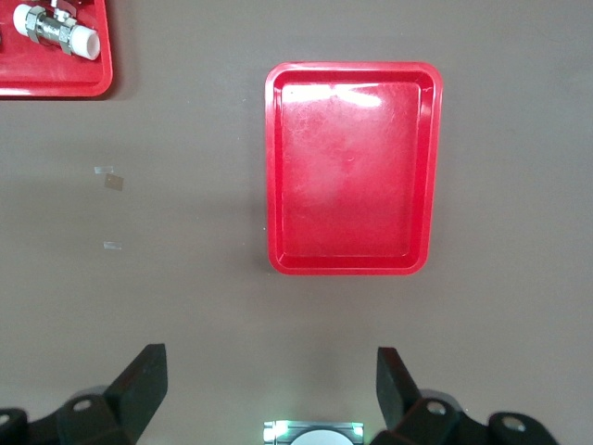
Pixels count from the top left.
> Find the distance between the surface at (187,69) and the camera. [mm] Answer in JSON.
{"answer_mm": 550}
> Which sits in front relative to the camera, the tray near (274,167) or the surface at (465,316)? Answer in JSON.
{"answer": "tray near (274,167)"}
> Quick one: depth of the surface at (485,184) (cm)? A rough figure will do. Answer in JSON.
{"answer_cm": 59}
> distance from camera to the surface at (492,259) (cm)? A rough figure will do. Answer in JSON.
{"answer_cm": 62}
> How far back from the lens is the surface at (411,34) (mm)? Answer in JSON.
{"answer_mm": 534}
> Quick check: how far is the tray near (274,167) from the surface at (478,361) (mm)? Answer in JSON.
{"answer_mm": 523}
